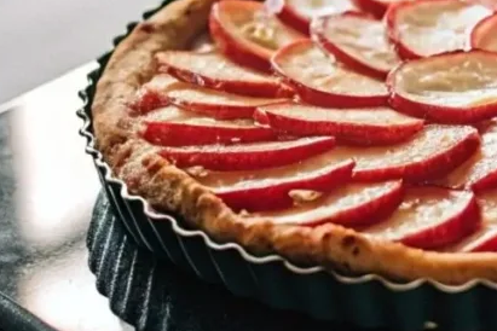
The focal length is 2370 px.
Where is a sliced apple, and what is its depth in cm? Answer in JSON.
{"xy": [341, 122], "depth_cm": 78.4}
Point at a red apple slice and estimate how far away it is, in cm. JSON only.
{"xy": [247, 154], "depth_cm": 77.3}
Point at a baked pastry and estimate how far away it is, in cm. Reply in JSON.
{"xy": [463, 105], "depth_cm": 79.7}
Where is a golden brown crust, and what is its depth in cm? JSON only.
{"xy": [433, 263], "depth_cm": 72.3}
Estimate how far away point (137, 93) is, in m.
0.81
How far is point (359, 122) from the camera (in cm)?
78.6
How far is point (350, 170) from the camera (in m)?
0.77
